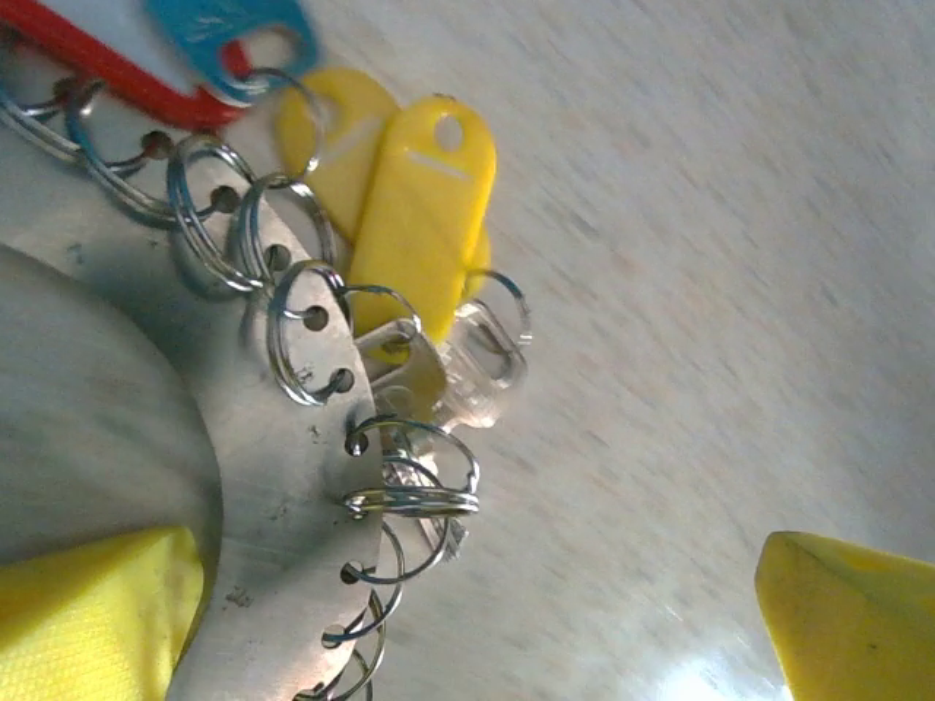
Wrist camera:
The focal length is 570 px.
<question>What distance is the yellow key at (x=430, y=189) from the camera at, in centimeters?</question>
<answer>10.3 cm.</answer>
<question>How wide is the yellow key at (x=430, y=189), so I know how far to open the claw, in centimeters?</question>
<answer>2.1 cm.</answer>
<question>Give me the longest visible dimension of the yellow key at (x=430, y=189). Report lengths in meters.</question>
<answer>0.037 m.</answer>
